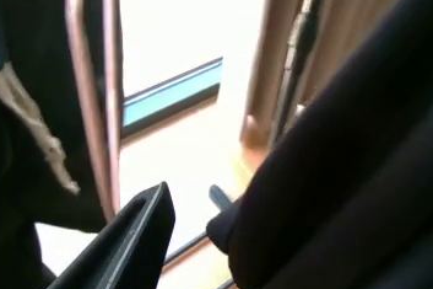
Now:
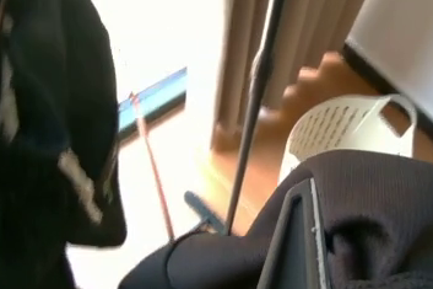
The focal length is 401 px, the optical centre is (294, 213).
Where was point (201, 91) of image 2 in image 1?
[235, 78]
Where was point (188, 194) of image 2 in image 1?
[213, 188]
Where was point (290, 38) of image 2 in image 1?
[335, 28]
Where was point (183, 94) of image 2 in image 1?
[217, 85]
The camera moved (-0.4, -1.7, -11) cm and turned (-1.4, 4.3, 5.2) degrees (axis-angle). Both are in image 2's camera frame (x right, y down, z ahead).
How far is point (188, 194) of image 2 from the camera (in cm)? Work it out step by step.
In image 1: (213, 188)
Lens distortion: small
Without the rotation = (213, 188) rotated by (1.4, -4.3, -5.2) degrees = (179, 187)
Shift in x = 179 - 188 = -9 px, too small to triangulate
Depth by eye ≈ 137.5 cm
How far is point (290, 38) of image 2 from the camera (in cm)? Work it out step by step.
In image 1: (335, 28)
Lens distortion: small
Without the rotation = (335, 28) rotated by (1.4, -4.3, -5.2) degrees = (288, 15)
Shift in y = 15 - 38 = -23 px
Pixels from centre = 15 - 213 = -198 px
Depth = (focal length * move down - pixels from centre * move ahead) / shift = (401 * (-1.7) - (-198) * (-11)) / (-23) = (-681.7 - 2178) / (-23) = -2859.7 / (-23) = 124.3 cm
